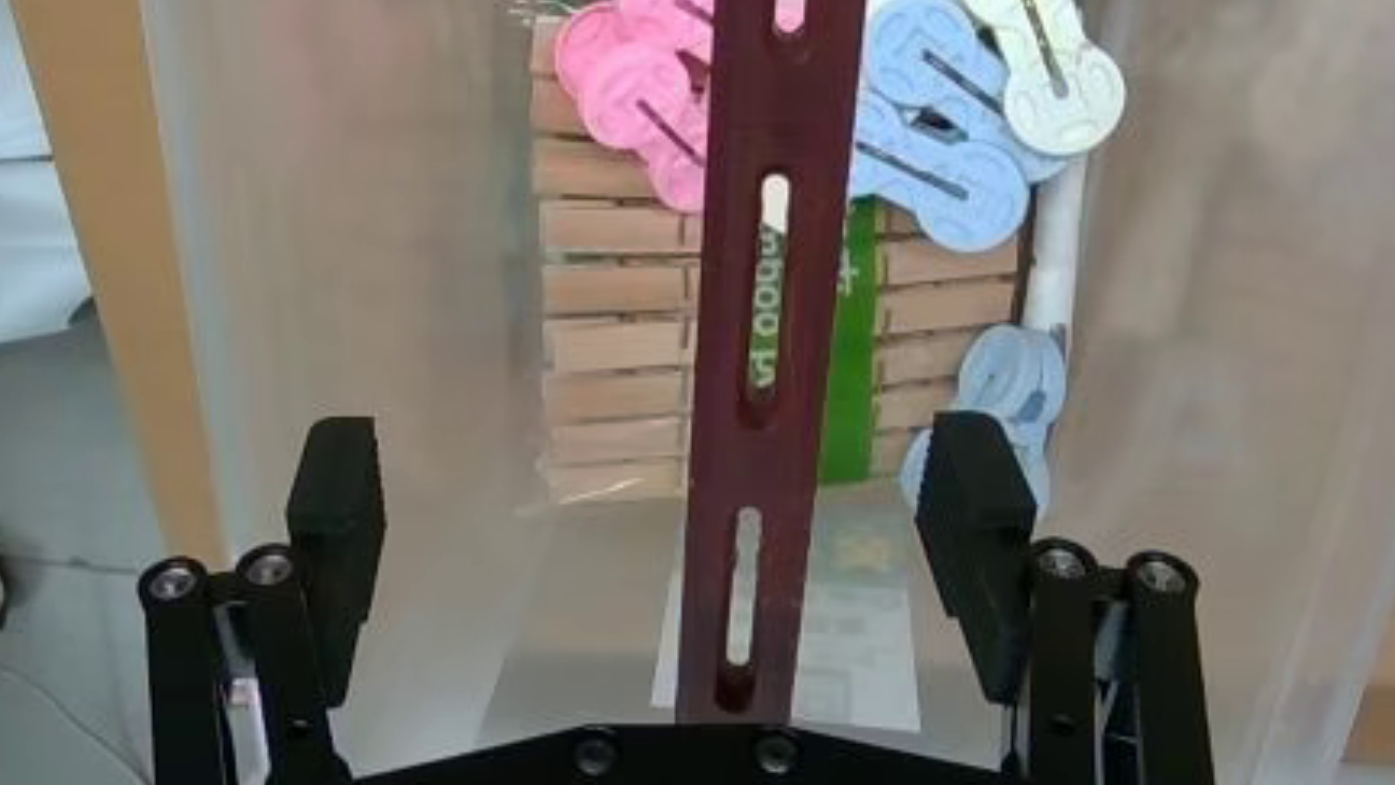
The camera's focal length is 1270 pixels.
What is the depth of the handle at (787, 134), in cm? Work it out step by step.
Actual size ≈ 1.7 cm
Endpoints: (708, 131), (850, 138)
Size in pixels = √((850 − 708)² + (138 − 131)²) = 142 px
Distance from the camera = focal length × actual size ÷ size in pixels = 1270 × 1.7 ÷ 142 = 15.2 cm
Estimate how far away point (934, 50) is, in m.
0.268
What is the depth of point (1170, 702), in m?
0.139
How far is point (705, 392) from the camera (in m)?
0.167
